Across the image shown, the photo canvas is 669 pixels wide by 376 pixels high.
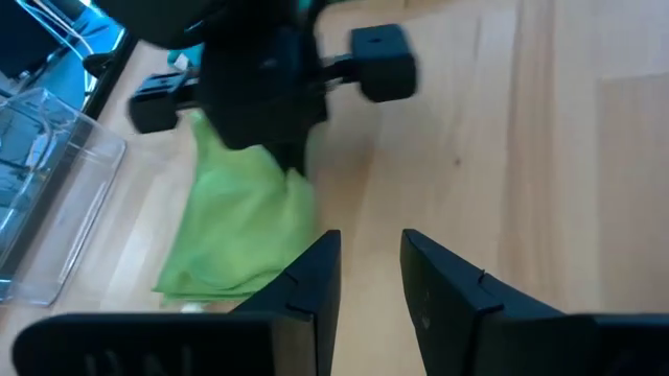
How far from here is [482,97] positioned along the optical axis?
23.8 centimetres

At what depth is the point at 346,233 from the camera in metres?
0.247

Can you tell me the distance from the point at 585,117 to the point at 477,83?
0.242ft

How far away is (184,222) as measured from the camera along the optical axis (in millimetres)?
333

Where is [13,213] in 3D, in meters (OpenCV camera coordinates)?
(-0.478, 0.032, 0.494)

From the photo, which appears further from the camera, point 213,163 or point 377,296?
point 213,163

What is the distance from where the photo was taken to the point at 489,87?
0.783 ft

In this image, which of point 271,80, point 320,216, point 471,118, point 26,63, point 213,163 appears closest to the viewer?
point 271,80

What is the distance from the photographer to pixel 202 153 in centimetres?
35.7

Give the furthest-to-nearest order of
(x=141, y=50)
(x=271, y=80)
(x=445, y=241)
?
1. (x=141, y=50)
2. (x=445, y=241)
3. (x=271, y=80)

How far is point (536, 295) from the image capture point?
0.177 meters

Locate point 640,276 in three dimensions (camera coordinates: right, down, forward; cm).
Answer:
(14.5, 4.1, 16.1)

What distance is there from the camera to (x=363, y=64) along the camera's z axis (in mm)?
208

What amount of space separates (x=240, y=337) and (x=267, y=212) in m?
0.260

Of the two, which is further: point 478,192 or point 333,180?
point 333,180

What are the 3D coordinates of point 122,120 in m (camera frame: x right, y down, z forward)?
(-0.329, -0.109, 0.514)

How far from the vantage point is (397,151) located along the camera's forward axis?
0.833ft

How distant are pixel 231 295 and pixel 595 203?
0.256 meters

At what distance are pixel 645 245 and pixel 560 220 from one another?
36mm

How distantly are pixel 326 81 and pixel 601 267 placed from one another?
0.613 ft

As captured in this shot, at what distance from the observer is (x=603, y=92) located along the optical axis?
0.661 ft

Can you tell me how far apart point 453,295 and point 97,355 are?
0.058m

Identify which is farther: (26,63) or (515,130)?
(26,63)
